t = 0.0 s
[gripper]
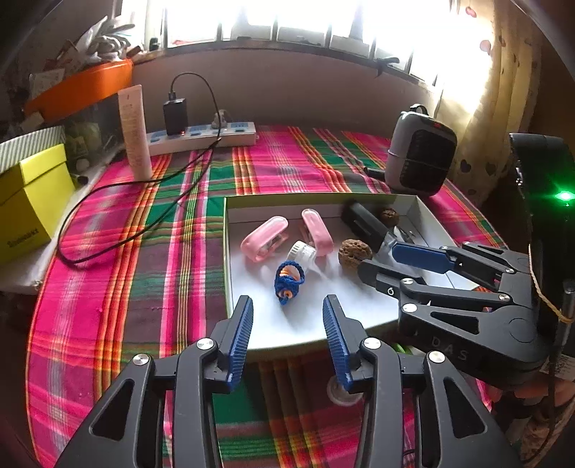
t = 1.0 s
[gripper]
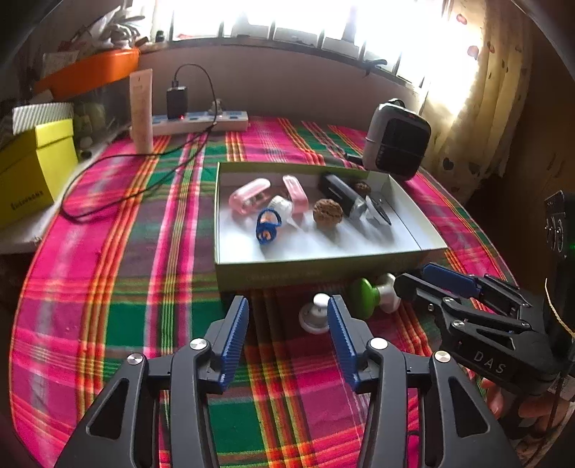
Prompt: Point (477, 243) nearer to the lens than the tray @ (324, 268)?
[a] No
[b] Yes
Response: [a]

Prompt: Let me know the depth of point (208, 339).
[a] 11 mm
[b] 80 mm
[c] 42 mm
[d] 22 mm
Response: [b]

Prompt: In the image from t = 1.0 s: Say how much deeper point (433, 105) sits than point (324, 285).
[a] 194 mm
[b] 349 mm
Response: [b]

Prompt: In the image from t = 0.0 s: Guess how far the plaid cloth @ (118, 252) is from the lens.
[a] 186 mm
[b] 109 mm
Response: [a]

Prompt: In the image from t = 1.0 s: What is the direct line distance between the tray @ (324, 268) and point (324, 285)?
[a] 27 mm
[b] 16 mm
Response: [a]

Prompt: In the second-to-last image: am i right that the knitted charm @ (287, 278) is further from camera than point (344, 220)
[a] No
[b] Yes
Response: [a]

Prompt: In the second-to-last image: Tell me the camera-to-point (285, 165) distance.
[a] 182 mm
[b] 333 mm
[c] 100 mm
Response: [b]

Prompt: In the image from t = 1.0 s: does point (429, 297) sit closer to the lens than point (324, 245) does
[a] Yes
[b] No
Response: [a]

